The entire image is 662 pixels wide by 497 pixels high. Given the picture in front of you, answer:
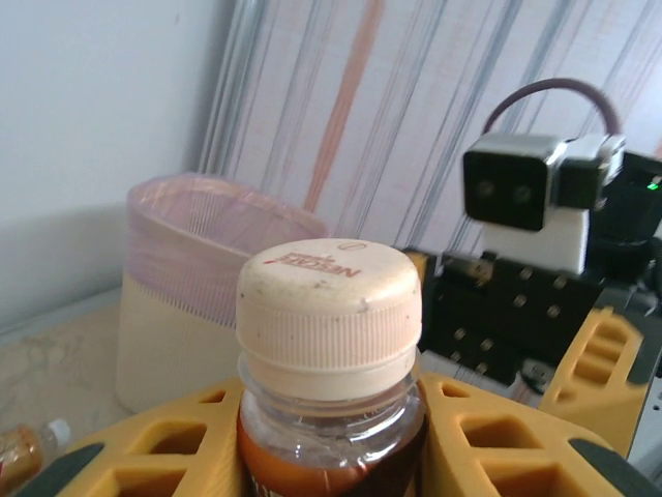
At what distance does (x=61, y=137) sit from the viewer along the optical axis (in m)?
0.65

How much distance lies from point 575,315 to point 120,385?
1.892 feet

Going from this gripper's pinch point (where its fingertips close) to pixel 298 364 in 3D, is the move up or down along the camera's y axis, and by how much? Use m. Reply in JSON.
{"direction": "up", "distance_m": 0.017}

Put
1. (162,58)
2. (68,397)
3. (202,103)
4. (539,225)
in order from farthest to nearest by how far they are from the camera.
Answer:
(202,103)
(162,58)
(68,397)
(539,225)

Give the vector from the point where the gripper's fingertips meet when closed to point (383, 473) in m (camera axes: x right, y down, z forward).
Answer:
(0.008, 0.001, -0.031)

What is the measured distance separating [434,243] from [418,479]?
2.347 feet

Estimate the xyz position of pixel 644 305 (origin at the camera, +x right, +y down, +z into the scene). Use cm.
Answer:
(13.0, 2.5, 16.3)

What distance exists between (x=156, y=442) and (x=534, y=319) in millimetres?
187

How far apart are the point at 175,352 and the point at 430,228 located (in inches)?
19.56

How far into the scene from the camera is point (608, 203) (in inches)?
9.35

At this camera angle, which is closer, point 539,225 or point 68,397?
point 539,225

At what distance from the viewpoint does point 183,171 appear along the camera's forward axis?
3.070 feet

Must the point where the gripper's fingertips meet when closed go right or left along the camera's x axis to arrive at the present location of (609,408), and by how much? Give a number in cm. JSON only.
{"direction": "right", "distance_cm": 9.1}

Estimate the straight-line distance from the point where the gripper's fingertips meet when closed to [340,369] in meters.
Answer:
0.04

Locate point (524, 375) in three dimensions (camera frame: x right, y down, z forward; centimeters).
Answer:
(10.3, 6.7, 20.9)

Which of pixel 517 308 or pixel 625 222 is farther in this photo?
pixel 625 222

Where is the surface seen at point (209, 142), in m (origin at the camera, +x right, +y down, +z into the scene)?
(-0.259, -0.228, 0.888)

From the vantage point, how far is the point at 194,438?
2.82 inches

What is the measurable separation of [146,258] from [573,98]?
682 millimetres

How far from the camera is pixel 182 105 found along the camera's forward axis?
2.787 ft

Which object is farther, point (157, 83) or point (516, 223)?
point (157, 83)

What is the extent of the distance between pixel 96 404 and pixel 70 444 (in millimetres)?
68

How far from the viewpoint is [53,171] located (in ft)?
2.16

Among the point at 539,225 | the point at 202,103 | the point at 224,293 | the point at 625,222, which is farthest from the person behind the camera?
the point at 202,103

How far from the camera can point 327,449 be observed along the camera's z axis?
2.34 inches

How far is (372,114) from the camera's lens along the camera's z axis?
765 millimetres

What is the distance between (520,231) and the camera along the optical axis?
20.6 cm
